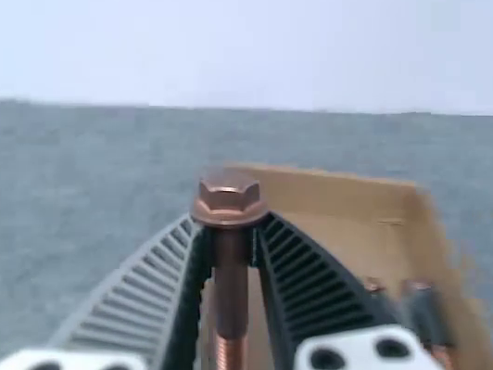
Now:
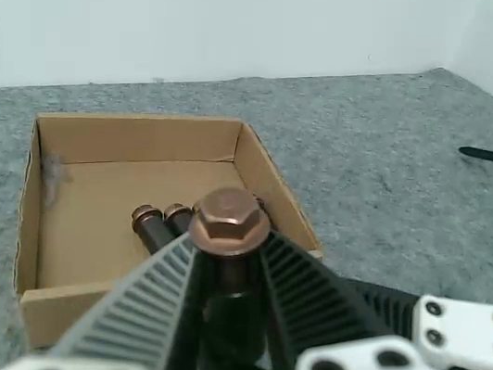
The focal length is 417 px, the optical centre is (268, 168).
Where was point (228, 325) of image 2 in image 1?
moved
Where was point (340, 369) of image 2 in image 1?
on the gripper
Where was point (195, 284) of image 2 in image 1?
on the gripper
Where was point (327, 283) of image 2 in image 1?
on the gripper
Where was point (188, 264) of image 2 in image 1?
on the gripper
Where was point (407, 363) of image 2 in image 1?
on the gripper
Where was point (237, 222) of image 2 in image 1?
moved
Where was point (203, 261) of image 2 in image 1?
on the gripper
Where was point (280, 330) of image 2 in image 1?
on the gripper
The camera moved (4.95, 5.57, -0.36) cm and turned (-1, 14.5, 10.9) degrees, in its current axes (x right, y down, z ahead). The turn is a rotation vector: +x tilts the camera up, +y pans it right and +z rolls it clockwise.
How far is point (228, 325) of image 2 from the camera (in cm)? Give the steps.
Same point in image 1: it moved, so can't triangulate
Depth: about 12.6 cm
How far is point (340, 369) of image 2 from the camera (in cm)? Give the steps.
Same point in image 1: it moves with the camera, so can't triangulate
Depth: about 7.0 cm
